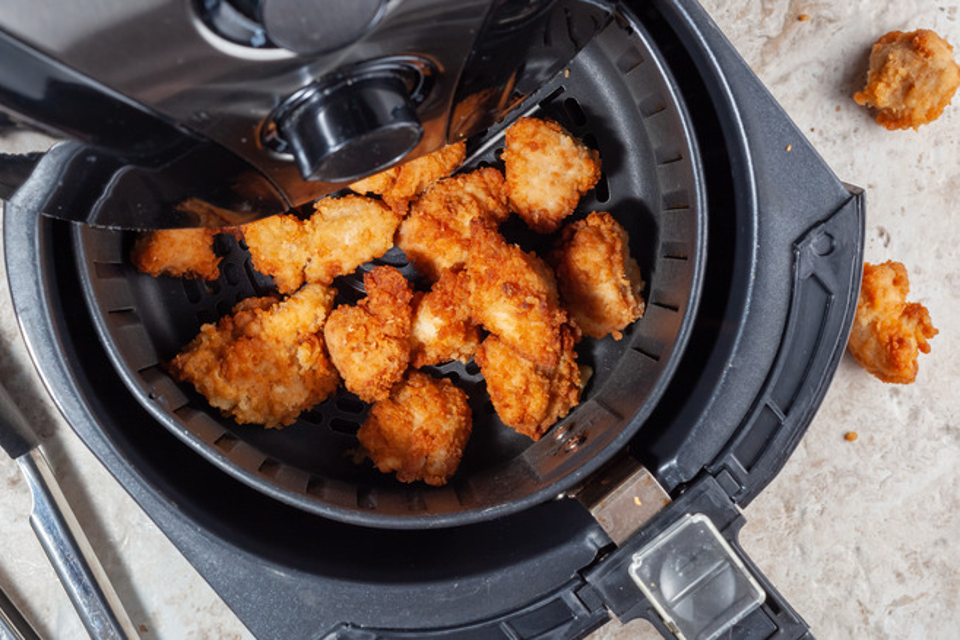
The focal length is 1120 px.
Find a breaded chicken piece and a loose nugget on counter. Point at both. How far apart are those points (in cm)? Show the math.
Breaded chicken piece: at (263, 358), depth ~ 38.7 cm
Loose nugget on counter: at (889, 325), depth ~ 42.3 cm
Offset across the image ~ 23.1 cm
Depth offset = 42.3 - 38.7 = 3.6 cm
Distance = sqrt(offset across the image**2 + depth offset**2) = sqrt(23.1**2 + 3.6**2) = 23.4 cm
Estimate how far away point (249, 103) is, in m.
0.270
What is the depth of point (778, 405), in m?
0.362
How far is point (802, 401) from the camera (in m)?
0.361
